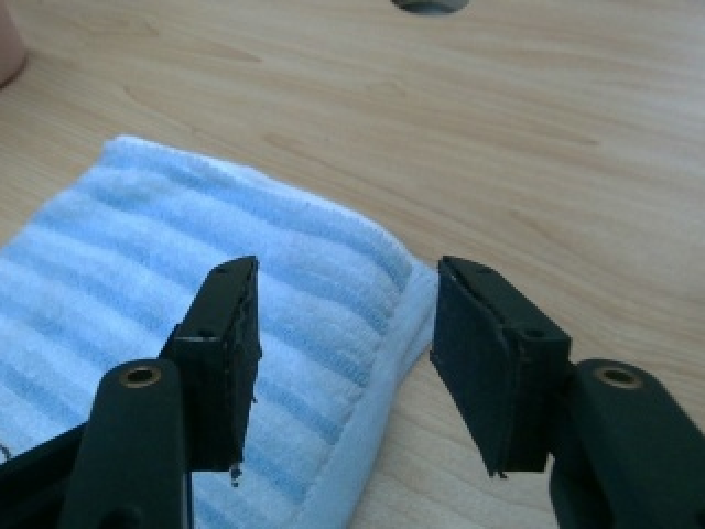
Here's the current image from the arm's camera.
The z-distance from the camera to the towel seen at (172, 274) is 6 in.
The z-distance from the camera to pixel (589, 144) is 9 in.
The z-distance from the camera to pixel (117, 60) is 10 in.
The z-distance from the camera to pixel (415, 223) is 8 in.
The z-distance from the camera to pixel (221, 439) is 3 in.
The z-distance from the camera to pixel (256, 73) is 10 in.
